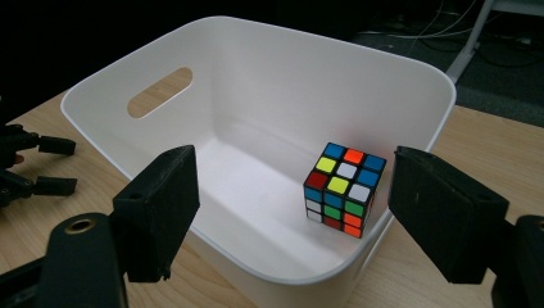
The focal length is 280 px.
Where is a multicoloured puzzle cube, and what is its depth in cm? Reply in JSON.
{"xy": [343, 180], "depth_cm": 23.9}
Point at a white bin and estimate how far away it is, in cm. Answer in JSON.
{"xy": [293, 90], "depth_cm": 29.5}
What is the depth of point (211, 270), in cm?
26.5
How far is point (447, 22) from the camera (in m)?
1.72
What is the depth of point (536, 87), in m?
1.28
